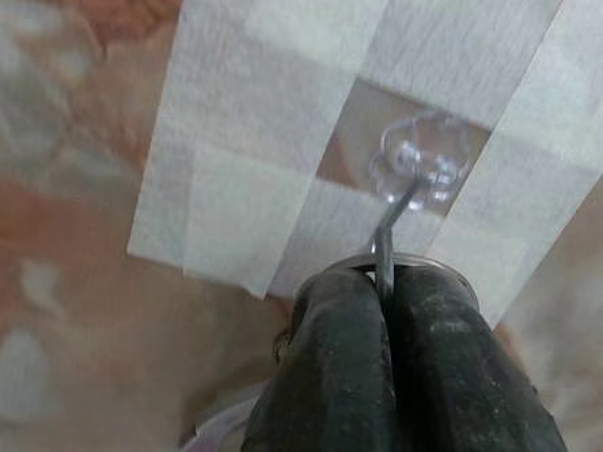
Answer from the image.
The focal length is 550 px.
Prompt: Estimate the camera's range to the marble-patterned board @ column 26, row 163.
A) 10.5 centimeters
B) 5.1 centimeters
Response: A)

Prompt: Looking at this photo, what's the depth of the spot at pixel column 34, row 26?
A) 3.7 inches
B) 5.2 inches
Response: A)

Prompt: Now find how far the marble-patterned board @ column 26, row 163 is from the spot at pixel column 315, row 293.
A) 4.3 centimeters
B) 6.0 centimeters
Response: B)

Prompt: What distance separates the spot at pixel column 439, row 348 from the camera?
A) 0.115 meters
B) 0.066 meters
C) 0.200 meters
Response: B)

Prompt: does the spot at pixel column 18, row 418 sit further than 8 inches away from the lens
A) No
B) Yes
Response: A)

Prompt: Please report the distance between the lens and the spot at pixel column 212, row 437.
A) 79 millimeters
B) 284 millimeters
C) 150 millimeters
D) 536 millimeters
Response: C)

